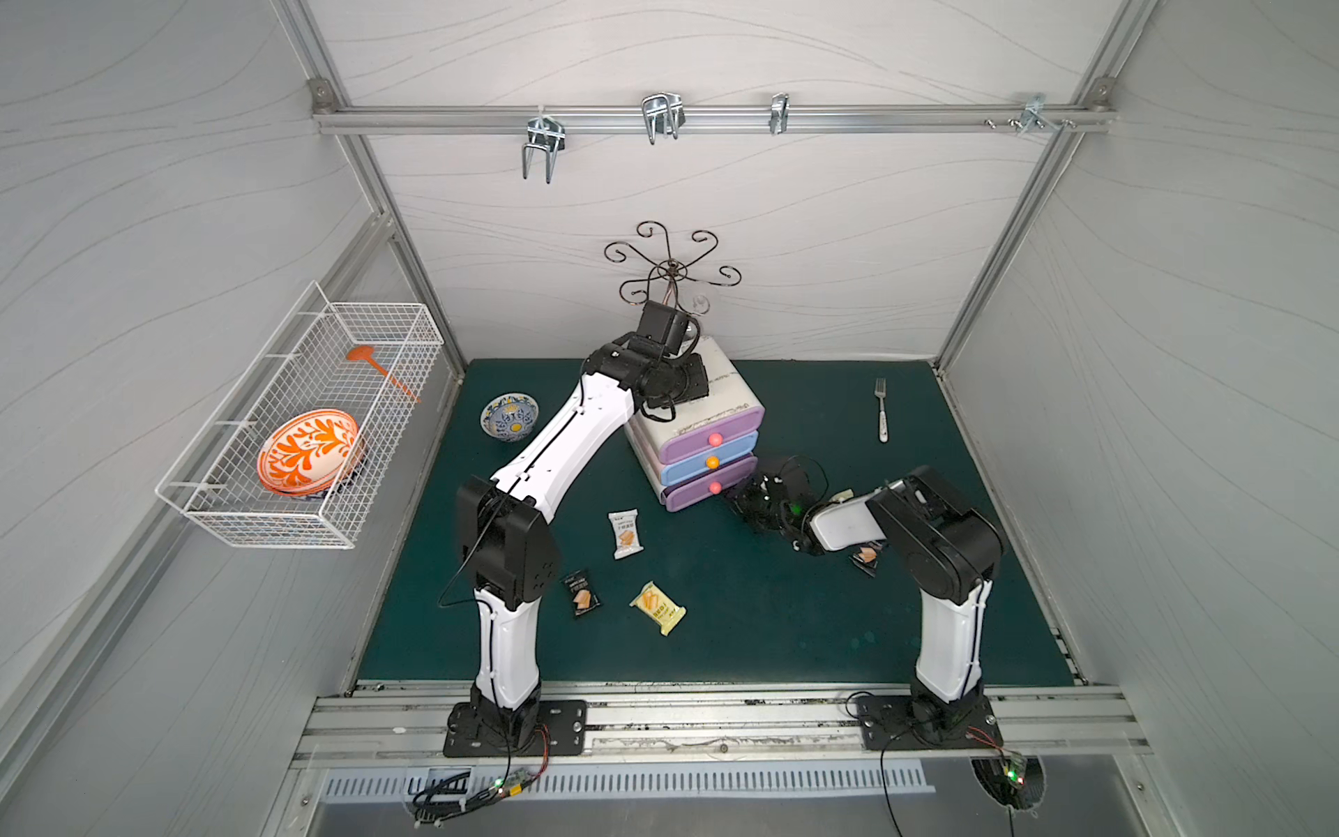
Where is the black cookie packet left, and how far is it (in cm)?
(583, 600), 85.7 cm
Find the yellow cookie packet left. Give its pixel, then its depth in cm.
(652, 600), 85.8 cm
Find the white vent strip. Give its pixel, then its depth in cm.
(373, 786), 70.3 cm
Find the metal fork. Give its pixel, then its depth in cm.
(881, 382), 119.8 cm
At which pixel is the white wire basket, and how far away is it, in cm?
(319, 411), 63.8 cm
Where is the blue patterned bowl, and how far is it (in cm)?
(502, 414), 109.5 cm
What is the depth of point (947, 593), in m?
0.527
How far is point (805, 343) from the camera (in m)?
1.218
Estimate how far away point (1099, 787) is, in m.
0.713
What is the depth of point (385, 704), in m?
0.780
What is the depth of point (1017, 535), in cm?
101.7
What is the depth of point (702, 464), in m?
0.912
